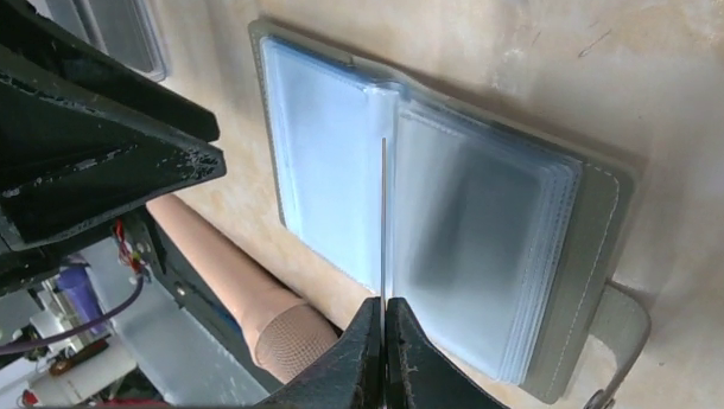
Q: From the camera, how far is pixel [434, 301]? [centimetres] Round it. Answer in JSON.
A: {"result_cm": 20}
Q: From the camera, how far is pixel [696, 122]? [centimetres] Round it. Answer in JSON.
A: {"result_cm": 11}
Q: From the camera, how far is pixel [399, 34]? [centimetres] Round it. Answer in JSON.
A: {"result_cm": 16}
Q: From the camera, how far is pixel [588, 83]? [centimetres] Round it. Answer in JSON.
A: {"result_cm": 12}
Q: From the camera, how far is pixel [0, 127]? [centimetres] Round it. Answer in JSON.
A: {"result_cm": 18}
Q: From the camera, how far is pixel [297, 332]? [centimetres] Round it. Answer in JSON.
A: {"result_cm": 29}
